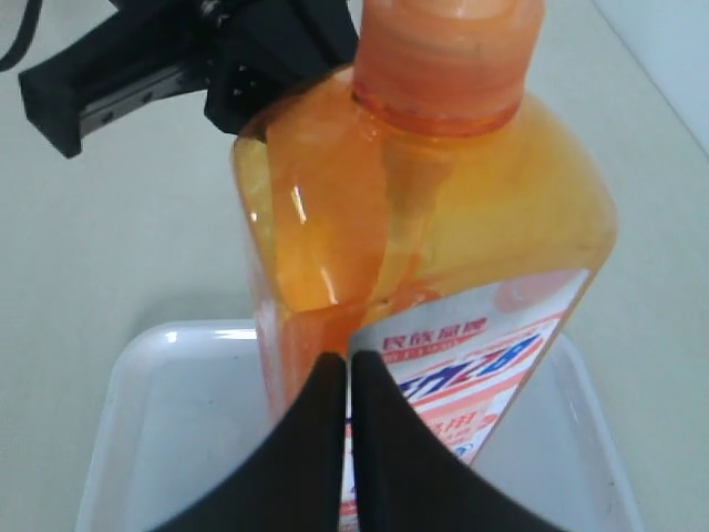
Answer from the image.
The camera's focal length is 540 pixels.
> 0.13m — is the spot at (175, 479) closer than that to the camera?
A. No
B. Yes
A
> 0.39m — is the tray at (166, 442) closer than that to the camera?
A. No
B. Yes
B
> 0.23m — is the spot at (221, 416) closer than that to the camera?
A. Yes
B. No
B
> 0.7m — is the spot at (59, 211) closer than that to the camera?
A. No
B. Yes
B
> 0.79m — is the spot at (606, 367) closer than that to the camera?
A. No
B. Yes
B
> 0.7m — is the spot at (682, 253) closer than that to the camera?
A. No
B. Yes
B
